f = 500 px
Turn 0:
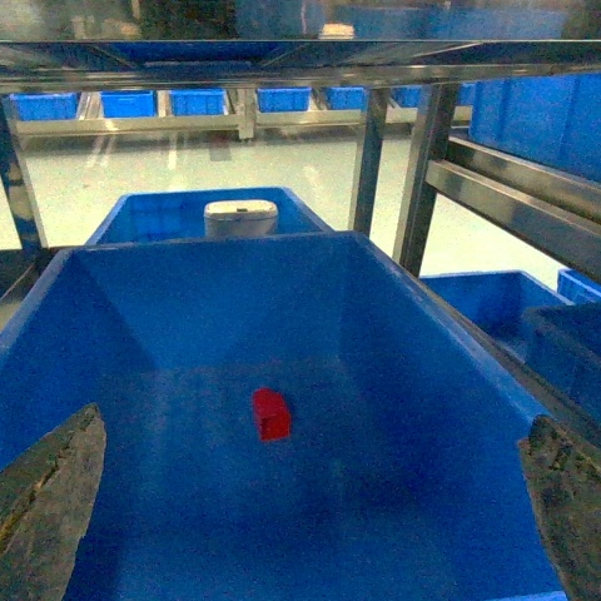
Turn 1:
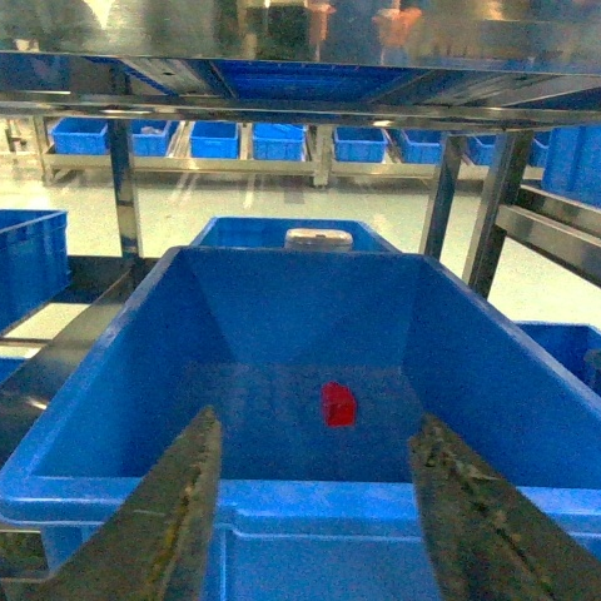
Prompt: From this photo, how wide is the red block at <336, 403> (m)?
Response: 0.043 m

